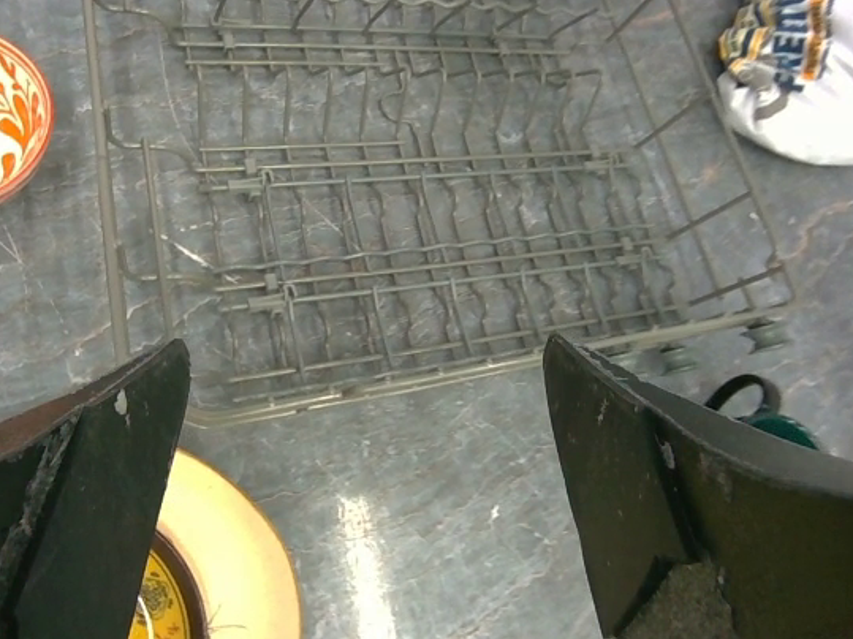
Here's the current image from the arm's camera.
> Poking the tan plate at x=211, y=529 so it moves away from the image's vertical centre line: right or left side? Return JSON.
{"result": "right"}
> Which side border of the image, right or left, has less space between it and the tan plate at x=211, y=529? Return JSON.
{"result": "left"}
